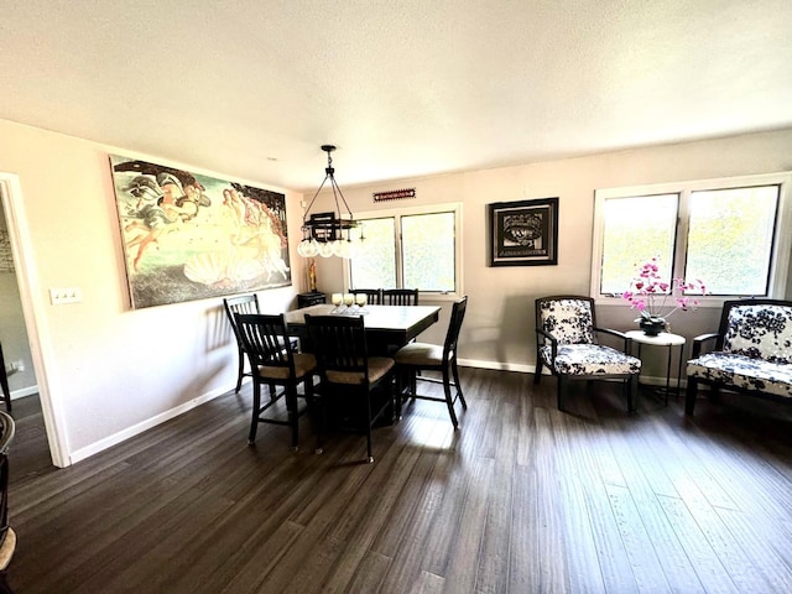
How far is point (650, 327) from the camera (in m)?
2.939
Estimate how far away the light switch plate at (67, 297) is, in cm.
231.2
